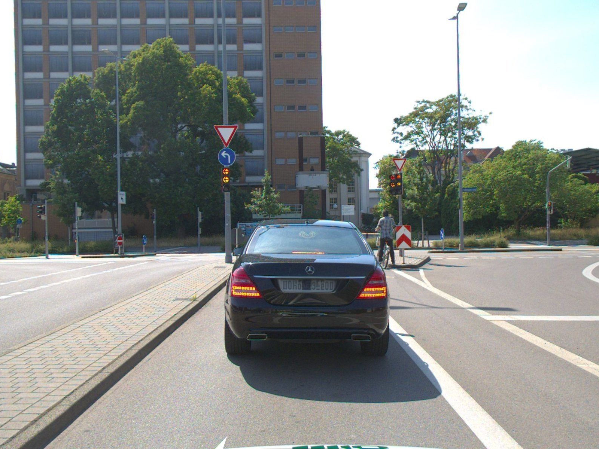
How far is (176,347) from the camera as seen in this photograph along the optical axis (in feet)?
23.8

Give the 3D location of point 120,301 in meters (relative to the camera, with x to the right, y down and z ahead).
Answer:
(-3.16, 1.30, 10.73)

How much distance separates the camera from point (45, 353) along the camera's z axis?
637 cm

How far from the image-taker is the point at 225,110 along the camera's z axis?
61444 mm

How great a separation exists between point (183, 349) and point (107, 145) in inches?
2117

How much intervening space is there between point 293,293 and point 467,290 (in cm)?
860

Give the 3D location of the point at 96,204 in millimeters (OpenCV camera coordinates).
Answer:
(-20493, -1928, 61338)

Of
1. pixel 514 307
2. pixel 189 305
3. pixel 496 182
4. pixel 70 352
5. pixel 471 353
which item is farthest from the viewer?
pixel 496 182

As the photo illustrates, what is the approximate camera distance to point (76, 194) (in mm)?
58647

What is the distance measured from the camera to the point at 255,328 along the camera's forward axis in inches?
235

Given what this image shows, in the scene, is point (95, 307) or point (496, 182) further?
point (496, 182)

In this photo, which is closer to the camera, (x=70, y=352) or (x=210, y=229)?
(x=70, y=352)

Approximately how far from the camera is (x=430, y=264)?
2117cm

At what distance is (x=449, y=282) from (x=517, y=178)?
121 ft

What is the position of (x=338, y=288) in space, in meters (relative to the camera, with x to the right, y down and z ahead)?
(0.39, 0.61, 6.02)

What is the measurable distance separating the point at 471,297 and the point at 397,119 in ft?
214

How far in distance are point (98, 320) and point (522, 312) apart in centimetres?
691

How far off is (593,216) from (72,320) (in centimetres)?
6340

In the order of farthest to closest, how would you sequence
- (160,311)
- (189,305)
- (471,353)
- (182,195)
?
(182,195) → (189,305) → (160,311) → (471,353)

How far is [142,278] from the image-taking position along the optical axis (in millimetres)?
16566

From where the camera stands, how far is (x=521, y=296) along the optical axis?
1270 cm

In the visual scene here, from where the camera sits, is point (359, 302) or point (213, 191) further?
point (213, 191)

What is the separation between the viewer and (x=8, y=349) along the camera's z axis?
24.0ft
